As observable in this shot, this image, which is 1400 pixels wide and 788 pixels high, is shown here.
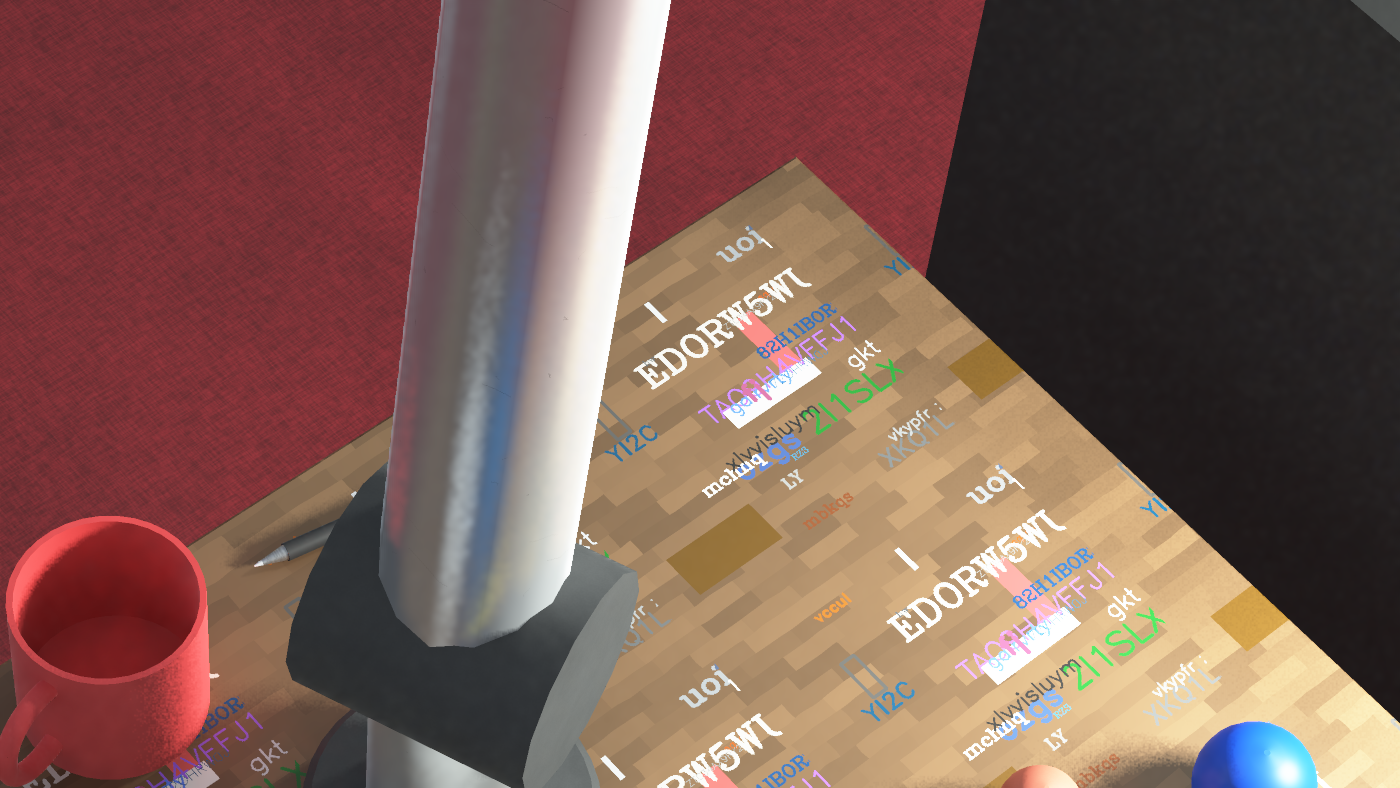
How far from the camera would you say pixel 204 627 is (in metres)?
1.721

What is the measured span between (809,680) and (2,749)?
1.228 ft

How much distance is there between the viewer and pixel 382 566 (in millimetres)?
1558

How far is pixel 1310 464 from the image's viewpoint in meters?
2.042

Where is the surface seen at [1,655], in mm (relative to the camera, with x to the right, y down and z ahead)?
(-454, 170, 2547)

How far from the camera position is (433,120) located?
4.498 feet

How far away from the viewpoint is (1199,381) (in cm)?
208.3

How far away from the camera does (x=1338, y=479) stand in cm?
202.9

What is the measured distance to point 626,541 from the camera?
6.083 ft

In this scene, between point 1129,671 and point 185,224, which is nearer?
point 1129,671

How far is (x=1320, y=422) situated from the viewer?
2.015 m

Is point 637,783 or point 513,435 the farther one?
point 637,783

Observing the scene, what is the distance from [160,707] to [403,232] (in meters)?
1.082

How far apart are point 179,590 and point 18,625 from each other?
0.074m

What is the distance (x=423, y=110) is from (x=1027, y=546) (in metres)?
1.068

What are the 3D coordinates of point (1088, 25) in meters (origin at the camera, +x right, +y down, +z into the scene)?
(0.198, -0.187, 1.992)

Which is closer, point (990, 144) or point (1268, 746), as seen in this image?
point (1268, 746)

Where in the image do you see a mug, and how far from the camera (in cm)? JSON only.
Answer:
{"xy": [105, 628], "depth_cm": 179.8}
